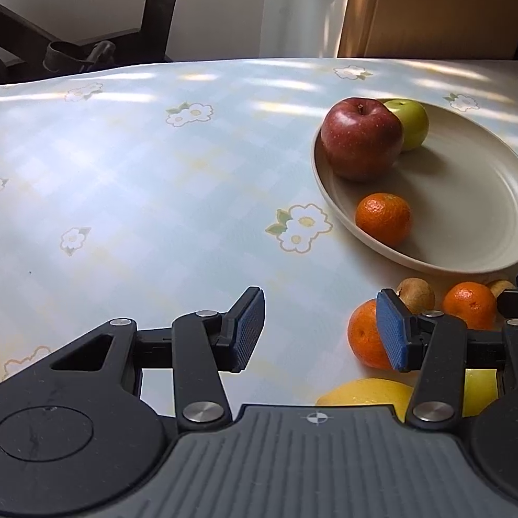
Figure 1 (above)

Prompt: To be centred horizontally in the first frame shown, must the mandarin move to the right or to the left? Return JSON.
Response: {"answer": "left"}

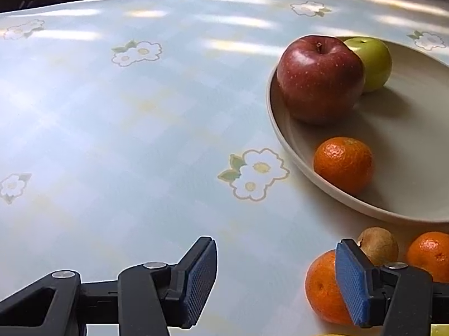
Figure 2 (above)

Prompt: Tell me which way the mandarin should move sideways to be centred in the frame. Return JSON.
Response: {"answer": "left"}

